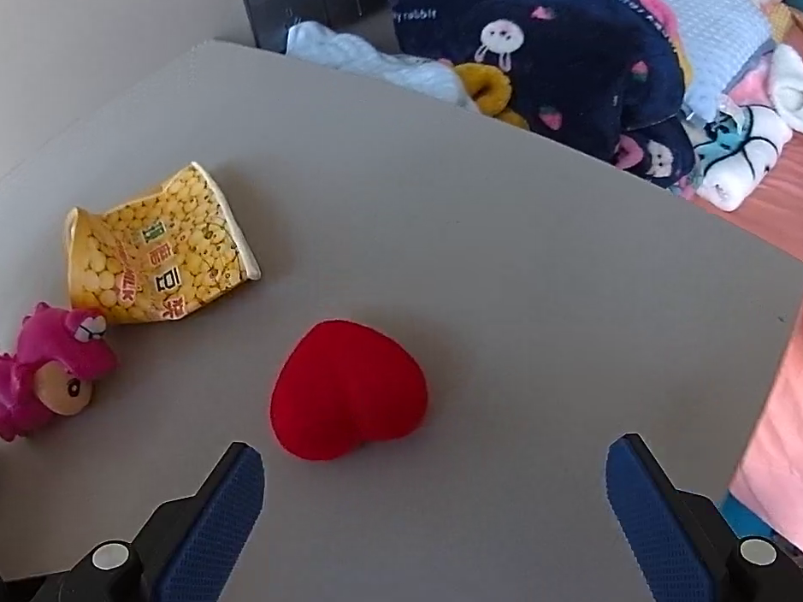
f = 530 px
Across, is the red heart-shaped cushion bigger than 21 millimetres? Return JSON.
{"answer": true}
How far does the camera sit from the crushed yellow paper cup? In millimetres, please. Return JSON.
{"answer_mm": 206}
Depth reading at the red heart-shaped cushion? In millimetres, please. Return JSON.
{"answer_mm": 150}
